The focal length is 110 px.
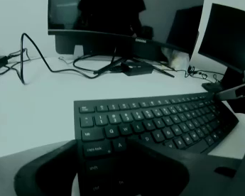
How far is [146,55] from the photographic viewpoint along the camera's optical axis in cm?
52.5

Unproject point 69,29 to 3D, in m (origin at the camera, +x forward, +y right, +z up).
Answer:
(0.252, -0.148, 0.203)

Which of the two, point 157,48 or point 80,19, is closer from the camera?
point 80,19

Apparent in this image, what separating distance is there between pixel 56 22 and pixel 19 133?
0.988 feet

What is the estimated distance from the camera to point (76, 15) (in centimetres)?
23.7

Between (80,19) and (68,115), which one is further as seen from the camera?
(80,19)

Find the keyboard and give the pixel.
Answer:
(155,119)

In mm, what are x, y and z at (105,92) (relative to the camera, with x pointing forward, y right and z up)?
(244, -39, 14)

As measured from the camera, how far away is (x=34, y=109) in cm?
14.5

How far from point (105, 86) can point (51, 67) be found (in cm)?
19.5

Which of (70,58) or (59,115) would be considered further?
(70,58)

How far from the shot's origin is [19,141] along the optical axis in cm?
9.6

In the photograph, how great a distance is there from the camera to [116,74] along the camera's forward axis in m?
0.334

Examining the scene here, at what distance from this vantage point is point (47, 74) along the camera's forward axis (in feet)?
0.808

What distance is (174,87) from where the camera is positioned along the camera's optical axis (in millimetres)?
357

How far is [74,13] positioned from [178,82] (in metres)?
0.430

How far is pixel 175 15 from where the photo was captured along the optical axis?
0.343 metres

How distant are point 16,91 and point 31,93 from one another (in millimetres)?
42
